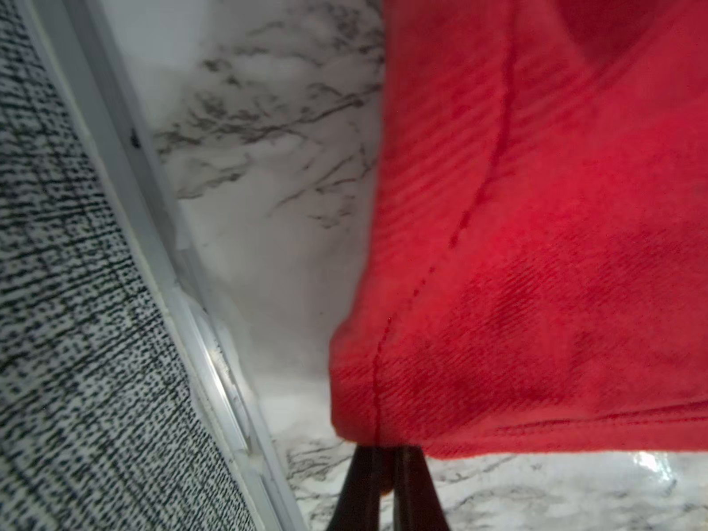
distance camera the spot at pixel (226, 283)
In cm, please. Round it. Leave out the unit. 10
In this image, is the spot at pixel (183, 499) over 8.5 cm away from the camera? yes
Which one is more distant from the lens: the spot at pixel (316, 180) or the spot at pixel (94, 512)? spot at pixel (94, 512)
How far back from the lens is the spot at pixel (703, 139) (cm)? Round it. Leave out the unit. 6
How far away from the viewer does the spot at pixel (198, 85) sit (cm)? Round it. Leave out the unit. 8
